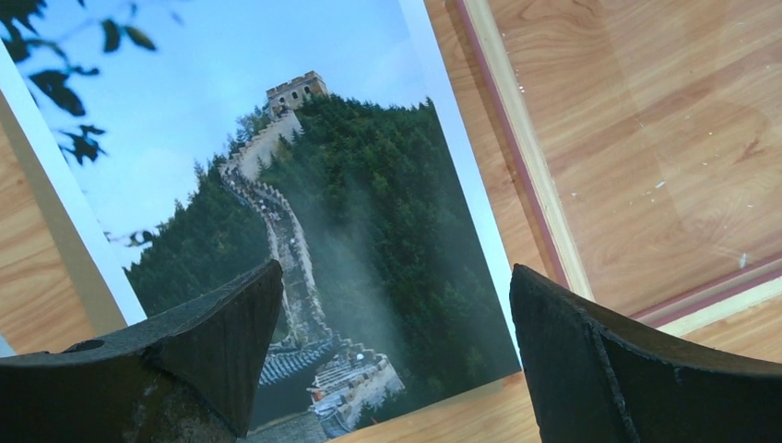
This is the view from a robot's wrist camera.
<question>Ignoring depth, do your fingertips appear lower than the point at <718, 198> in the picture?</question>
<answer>Yes.</answer>
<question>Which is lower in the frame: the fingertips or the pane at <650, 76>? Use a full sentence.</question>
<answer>In the frame, the fingertips appear lower than the pane at <650, 76>.</answer>
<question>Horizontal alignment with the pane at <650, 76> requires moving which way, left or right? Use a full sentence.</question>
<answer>The pane at <650, 76> is positioned to the gripper's right.</answer>
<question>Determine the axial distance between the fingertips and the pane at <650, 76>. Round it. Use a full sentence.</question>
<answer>The approach depth from the fingertips to the pane at <650, 76> is about 8 inches.</answer>
